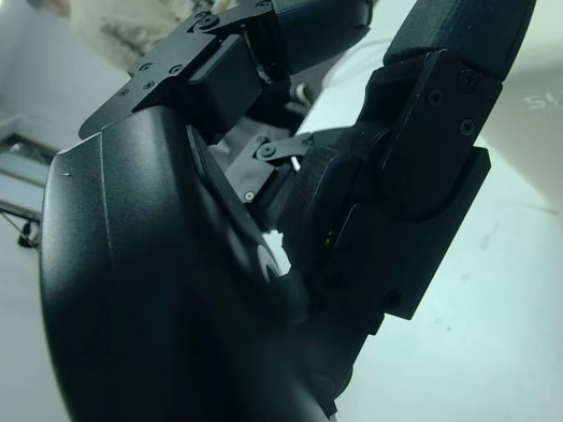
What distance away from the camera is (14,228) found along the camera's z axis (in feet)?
7.357

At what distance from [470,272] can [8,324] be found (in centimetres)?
239.4

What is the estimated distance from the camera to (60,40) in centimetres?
305.0

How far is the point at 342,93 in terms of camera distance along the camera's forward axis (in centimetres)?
48.6

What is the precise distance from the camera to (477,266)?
24.0 cm

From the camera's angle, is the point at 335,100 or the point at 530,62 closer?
the point at 530,62

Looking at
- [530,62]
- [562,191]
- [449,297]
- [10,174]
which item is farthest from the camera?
[10,174]

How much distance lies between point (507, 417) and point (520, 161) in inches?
6.02

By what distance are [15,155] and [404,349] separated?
4332 mm

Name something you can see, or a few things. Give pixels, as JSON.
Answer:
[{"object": "person", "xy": [115, 13]}]

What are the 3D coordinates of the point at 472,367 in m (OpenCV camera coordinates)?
(0.129, 0.106, 0.218)

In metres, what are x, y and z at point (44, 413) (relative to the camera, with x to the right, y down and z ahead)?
(-1.204, 1.031, 1.675)

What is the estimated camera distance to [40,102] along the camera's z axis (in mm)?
3399

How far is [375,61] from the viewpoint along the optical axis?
443 millimetres

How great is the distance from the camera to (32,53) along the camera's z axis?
10.401ft

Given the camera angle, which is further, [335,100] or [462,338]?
[335,100]

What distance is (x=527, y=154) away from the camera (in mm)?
144

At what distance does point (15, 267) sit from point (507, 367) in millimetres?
2641
